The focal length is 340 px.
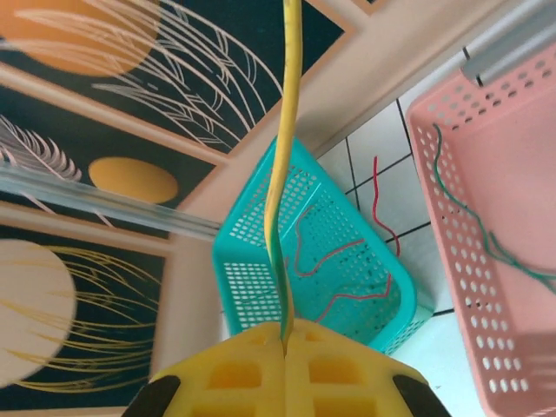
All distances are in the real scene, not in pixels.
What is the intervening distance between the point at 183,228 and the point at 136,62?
45.3 cm

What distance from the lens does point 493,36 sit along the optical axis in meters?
0.393

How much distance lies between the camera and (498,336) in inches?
10.84

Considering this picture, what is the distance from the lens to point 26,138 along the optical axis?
59.4 centimetres

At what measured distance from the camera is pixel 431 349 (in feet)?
1.165

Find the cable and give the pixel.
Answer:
(282, 156)

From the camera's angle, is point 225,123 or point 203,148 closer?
point 225,123

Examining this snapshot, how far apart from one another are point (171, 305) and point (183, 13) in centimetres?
58.6

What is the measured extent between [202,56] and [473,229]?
39.6 centimetres

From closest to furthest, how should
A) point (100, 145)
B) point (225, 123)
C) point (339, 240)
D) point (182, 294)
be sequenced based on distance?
point (339, 240) → point (225, 123) → point (100, 145) → point (182, 294)

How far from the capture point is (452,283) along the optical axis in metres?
0.272

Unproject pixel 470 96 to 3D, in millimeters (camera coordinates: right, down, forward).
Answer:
(191, -114, 338)

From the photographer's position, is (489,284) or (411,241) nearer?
(489,284)

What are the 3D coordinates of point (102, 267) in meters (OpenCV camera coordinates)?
(-0.367, 0.115, 0.716)

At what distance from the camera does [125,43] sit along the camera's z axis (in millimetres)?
444

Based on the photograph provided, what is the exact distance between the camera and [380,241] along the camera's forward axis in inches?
12.37

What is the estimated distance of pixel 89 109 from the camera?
1.776 feet

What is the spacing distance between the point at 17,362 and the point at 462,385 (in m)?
0.671
